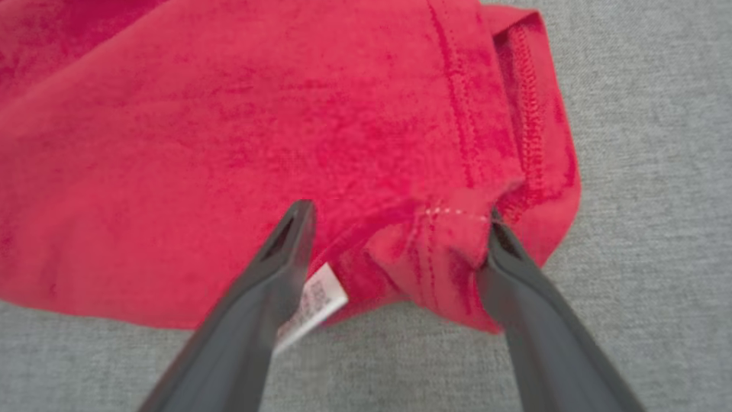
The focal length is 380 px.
Straight-line distance, the surface at (113, 94) to the surface at (705, 259): 19.1 centimeters.
In this image, the depth of the surface at (113, 94) is roughly 12.3 centimeters.
The camera sees the surface at (248, 227) at a depth of 12.2 centimeters.
The surface at (705, 259) has a depth from the camera of 10.7 centimeters.
The 3D distance between the surface at (457, 320) and the surface at (248, 227) comes to 7.0 centimeters.
In this image, the depth of the surface at (555, 89) is roughly 12.6 centimeters.
A straight line from the surface at (551, 184) to the surface at (555, 89) would be 3.6 centimeters long.
